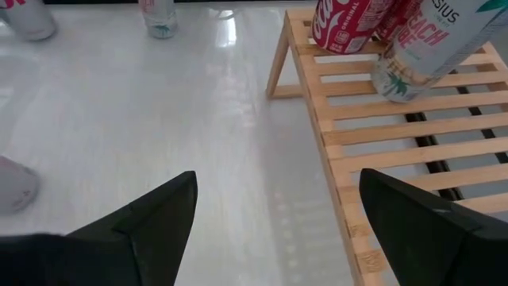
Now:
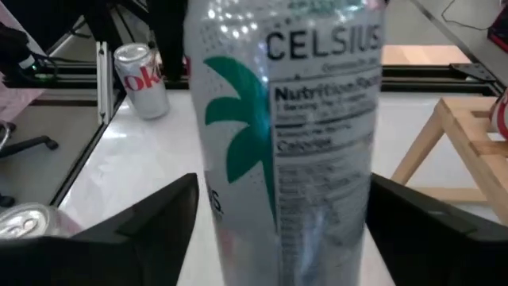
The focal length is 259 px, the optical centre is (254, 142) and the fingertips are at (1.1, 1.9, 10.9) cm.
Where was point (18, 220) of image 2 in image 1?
out of view
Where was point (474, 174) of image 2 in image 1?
[297, 71]
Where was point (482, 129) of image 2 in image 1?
[306, 35]
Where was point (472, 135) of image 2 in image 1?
[298, 40]
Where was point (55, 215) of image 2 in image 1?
out of view
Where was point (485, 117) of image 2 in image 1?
[309, 26]
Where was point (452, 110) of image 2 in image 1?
[291, 20]
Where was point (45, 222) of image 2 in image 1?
out of view
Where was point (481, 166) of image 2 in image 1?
[299, 63]
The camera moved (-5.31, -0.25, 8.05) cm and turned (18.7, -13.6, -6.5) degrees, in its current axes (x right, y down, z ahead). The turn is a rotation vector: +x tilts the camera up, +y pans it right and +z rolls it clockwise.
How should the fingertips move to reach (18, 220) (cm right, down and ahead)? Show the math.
Match in image 1: out of view, so can't triangulate
Depth ≈ 22.4 cm
Right of the camera ≈ -20.6 cm
Down from the camera ≈ 6.8 cm
From the fingertips = (right, down, depth) - fingertips = (-20.6, 6.8, 22.4) - (1.1, 1.9, 10.9) = (-21.7, 4.9, 11.5) cm
Between the fingers? no
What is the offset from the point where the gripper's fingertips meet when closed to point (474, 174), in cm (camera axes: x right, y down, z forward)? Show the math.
Match in image 1: (297, 71)
Lens distortion: small
Corrected for the turn = (297, 71) rotated by (-18.7, 13.6, 6.5) degrees = (365, 165)
Shift in x = 365 - 474 = -109 px
Pixels from centre = 365 - 254 = 111 px
Depth = (focal length · move right - pixels from centre · move ahead) / shift = (259 · (-5.31) - 111 · 8.05) / (-109) = (-1375.29 - 893.55) / (-109) = -2268.84 / (-109) = 20.8 cm
Right of the camera ≈ 18.0 cm
Down from the camera ≈ 2.6 cm
From the fingertips = (right, down, depth) - fingertips = (18.0, 2.6, 20.8) - (1.1, 1.9, 10.9) = (16.9, 0.7, 9.9) cm
Between the fingers? no
